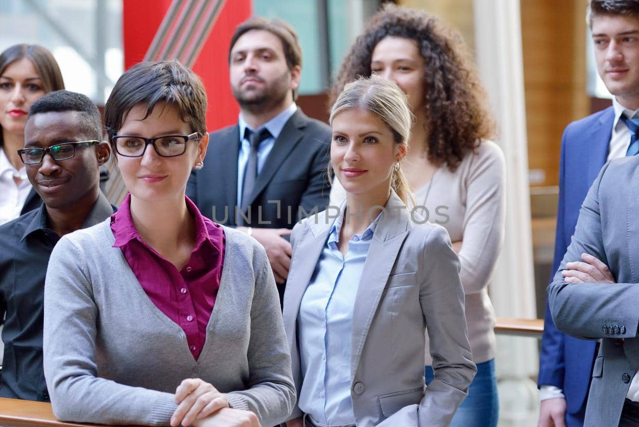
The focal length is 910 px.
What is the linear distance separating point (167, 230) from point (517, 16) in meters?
3.51

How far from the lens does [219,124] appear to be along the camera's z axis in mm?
4309

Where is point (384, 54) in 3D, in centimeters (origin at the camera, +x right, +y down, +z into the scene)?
(19, -47, 274)

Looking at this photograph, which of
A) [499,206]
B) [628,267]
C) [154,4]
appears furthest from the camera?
[154,4]

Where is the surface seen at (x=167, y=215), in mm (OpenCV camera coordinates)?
(-295, 3, 1776)

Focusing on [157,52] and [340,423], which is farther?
[157,52]

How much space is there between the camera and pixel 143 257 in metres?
1.73

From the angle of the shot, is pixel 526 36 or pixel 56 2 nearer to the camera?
pixel 56 2

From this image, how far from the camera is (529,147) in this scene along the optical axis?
9.75 metres

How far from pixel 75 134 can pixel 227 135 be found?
86cm

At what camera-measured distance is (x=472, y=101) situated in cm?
273

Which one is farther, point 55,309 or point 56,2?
point 56,2

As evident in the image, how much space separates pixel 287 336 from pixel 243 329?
312mm

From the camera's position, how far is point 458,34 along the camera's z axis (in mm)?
2891

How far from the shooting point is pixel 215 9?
3509mm

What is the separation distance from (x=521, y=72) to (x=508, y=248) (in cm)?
95

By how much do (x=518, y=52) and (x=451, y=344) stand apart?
10.4 ft

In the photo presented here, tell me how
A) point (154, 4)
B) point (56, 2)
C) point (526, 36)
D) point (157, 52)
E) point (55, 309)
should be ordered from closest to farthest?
point (55, 309), point (157, 52), point (154, 4), point (56, 2), point (526, 36)

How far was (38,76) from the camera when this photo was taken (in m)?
2.75

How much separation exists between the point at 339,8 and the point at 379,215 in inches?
311

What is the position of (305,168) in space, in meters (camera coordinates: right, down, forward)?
(-0.04, -0.14, 2.81)

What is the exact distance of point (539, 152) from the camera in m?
9.73

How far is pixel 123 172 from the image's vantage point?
175cm
